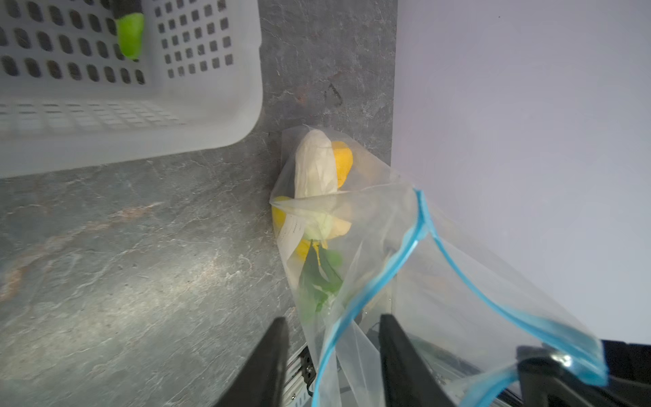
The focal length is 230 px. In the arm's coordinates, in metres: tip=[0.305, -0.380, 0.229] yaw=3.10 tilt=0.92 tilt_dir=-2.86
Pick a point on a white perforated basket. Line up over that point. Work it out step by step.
White perforated basket: at (82, 77)
Where the gripper would land: (155, 228)
Gap right in the picture ≈ -0.032 m
Gap up in the picture ≈ 0.118 m
Picture right, in the arm's axes = (cos(yaw), sin(yaw)) = (cos(3.10), sin(3.10)) = (-0.999, 0.042)
Picture up, in the arm's axes = (-sin(yaw), cos(yaw)) = (-0.042, -0.999)
Move = gap right × picture right + gap up × picture up = -0.032 × (-0.999, 0.042) + 0.118 × (-0.042, -0.999) = (0.027, -0.119) m
New position = tip + move = (0.305, -0.380) + (0.027, -0.119) = (0.332, -0.499) m
Length of the move = √(0.027² + (-0.119)²) = 0.122 m
Already lined up (within 0.02 m)? 0.122 ≥ 0.02, so no
